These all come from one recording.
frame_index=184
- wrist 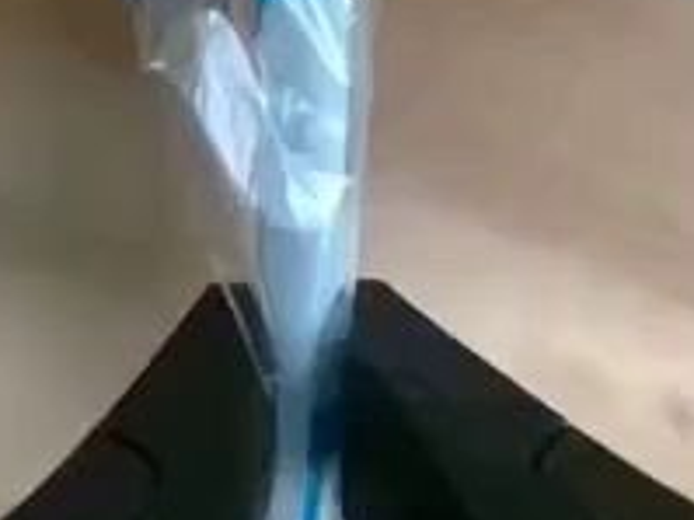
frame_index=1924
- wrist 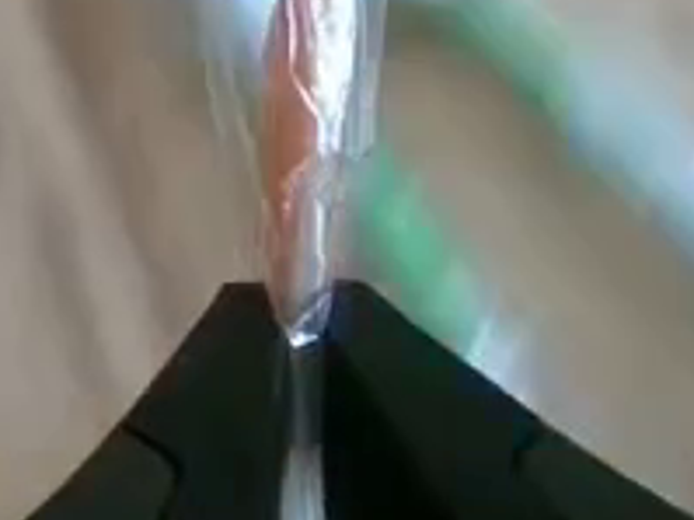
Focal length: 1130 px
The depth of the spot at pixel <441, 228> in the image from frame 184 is 13 cm.
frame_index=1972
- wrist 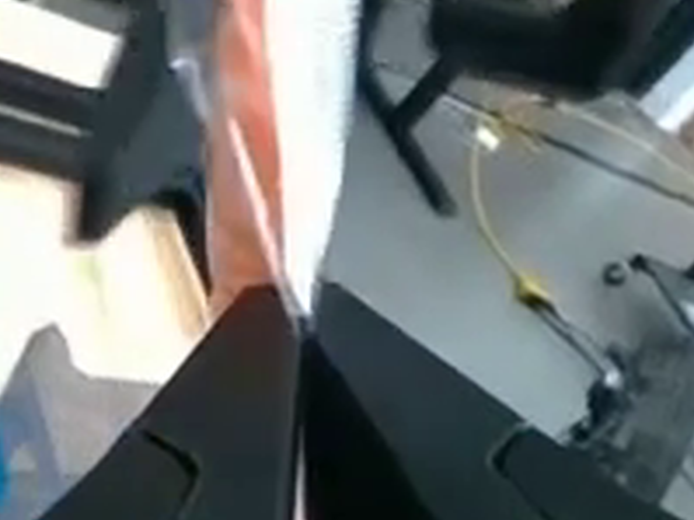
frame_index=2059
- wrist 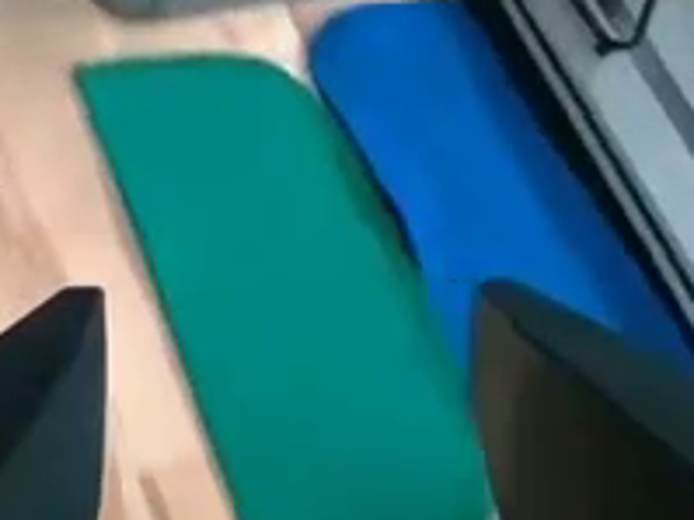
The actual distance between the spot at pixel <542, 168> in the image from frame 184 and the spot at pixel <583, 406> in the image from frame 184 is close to 4 cm.
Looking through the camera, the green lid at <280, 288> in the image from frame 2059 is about 40 cm away.
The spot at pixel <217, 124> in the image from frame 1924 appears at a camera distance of 20 cm.
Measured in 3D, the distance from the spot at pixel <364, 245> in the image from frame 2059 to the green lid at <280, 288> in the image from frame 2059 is 4 cm.
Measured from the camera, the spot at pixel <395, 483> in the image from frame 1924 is 7 cm away.
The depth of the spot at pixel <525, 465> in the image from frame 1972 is 7 cm.
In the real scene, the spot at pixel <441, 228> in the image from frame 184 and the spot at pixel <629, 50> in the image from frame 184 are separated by 3 cm, point to point.
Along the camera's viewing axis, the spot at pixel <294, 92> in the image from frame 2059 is 44 cm out.
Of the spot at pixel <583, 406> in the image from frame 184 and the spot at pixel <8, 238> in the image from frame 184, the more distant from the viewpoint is the spot at pixel <583, 406> in the image from frame 184.
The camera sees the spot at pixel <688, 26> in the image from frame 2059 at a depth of 221 cm.
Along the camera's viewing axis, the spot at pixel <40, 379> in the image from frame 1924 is 18 cm out.
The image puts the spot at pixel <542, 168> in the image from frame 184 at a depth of 12 cm.
